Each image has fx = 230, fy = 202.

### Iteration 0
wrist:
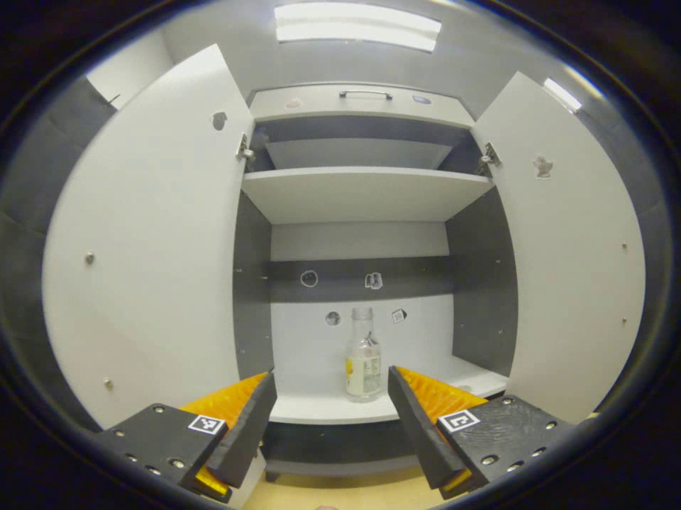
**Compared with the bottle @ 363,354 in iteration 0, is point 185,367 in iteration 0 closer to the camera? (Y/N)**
Y.

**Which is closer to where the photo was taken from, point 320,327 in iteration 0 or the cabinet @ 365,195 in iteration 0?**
The cabinet @ 365,195 in iteration 0.


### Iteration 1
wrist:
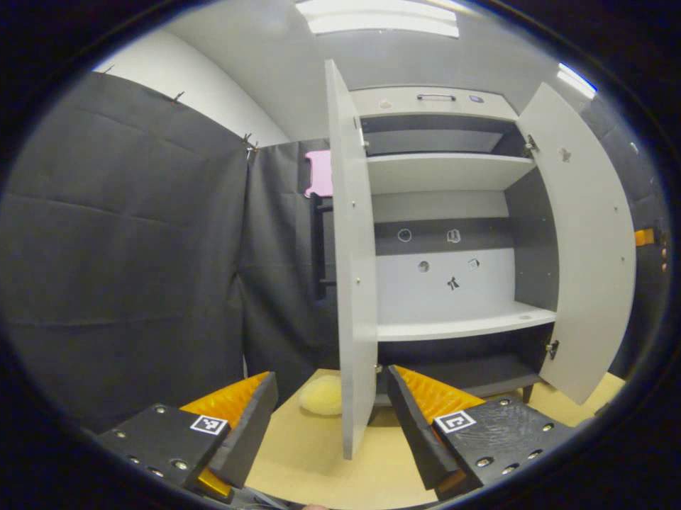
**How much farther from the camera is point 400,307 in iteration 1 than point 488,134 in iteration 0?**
39.6 cm.


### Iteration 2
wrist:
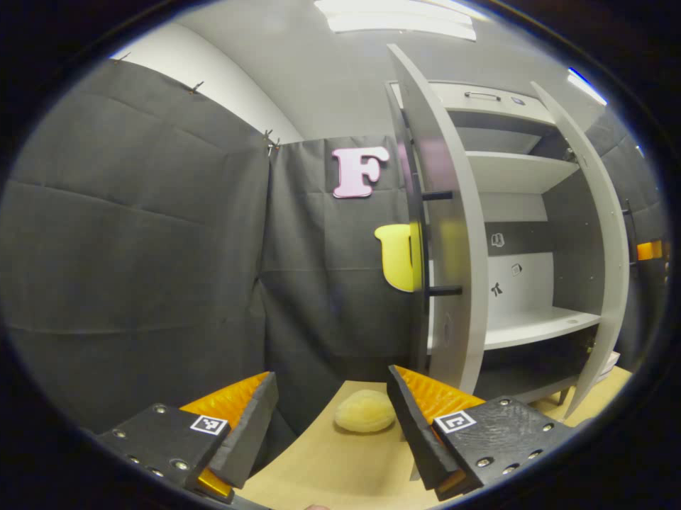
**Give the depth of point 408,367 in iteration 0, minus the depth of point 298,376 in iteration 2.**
-33.8 cm.

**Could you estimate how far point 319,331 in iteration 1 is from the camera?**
Approximately 97.3 cm.

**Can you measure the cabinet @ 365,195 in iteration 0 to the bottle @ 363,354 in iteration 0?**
Approximately 35.6 cm.

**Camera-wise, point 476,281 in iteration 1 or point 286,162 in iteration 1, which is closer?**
Point 476,281 in iteration 1.

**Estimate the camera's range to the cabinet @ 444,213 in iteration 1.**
Approximately 73.0 cm.

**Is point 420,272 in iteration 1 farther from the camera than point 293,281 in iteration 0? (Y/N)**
Y.

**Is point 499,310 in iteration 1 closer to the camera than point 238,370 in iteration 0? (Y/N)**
N.

